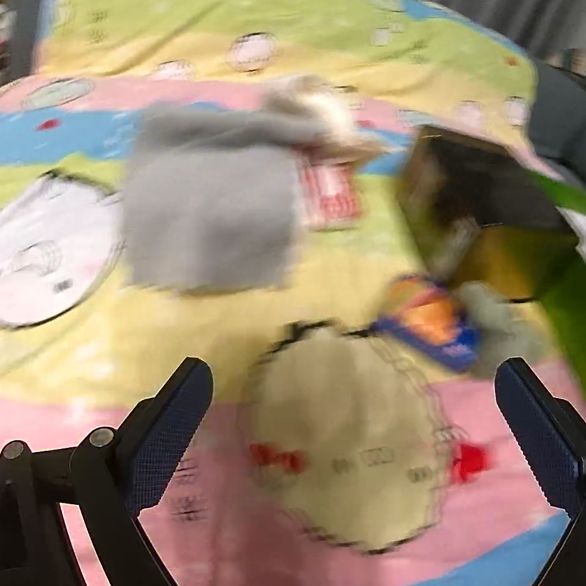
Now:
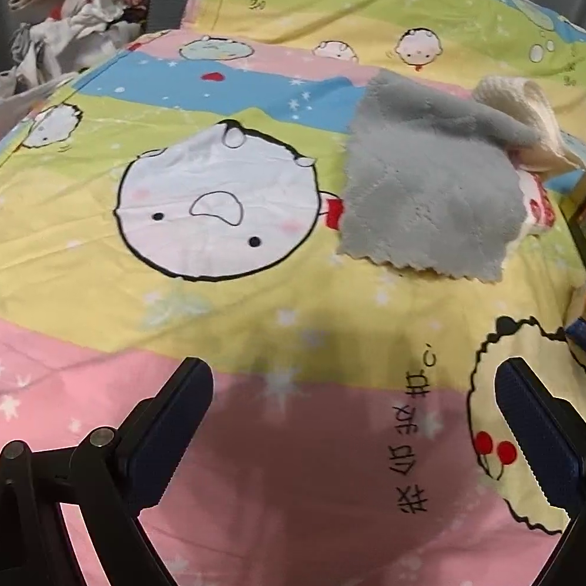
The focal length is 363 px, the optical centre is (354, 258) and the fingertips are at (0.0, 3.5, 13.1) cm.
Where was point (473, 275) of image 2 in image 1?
[253, 287]
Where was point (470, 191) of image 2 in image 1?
[234, 205]
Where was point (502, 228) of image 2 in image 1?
[271, 236]
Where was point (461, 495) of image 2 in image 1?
[239, 504]
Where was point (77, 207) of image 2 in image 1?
out of view
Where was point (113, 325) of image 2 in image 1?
out of view
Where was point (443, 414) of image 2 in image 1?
[221, 427]
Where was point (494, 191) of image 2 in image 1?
[260, 200]
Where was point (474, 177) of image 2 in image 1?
[242, 189]
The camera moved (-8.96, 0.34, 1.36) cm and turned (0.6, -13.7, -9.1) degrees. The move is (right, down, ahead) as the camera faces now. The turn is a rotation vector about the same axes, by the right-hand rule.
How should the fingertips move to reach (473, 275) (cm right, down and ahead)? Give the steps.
Match in image 1: (253, 287)
Lens distortion: small
Corrected for the turn = (253, 287) rotated by (-0.6, 13.7, 9.1) degrees = (338, 281)
Parallax in x = 338 - 473 = -135 px
Pixels from centre = 338 - 354 = -16 px
Depth = (focal length * move right - pixels from centre * move ahead) / parallax = (363 * (-8.96) - (-16) * 1.36) / (-135) = (-3252.48 - (-21.76)) / (-135) = -3230.72 / (-135) = 23.9 cm
Right of the camera: about 8.1 cm
Down from the camera: about 1.2 cm
Offset = (right, down, depth) - fingertips = (8.1, 1.2, 23.9) - (0.0, 3.5, 13.1) = (8.1, -2.3, 10.8) cm
Would closing now pinch that exact spot? no
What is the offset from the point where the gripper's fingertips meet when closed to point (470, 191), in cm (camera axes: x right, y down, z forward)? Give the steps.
Match in image 1: (234, 205)
Lens distortion: too large to triangulate
Estimated depth: about 21.8 cm
Right of the camera: about 7.3 cm
Down from the camera: about -4.2 cm
Offset = (right, down, depth) - fingertips = (7.3, -4.2, 21.8) - (0.0, 3.5, 13.1) = (7.3, -7.7, 8.7) cm
Would closing now pinch that exact spot? no
